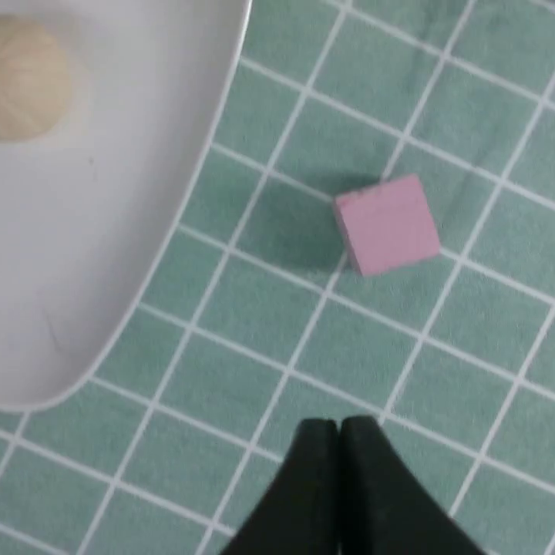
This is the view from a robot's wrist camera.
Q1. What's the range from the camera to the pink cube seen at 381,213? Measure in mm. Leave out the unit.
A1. 285

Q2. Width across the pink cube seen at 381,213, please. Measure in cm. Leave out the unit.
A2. 3.6

